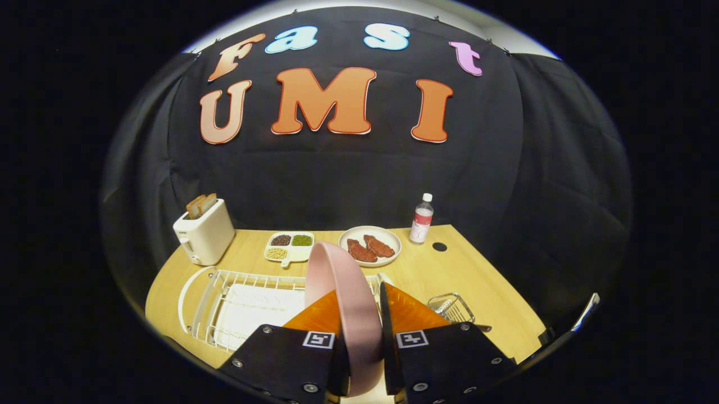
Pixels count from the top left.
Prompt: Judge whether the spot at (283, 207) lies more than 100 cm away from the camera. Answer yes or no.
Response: No

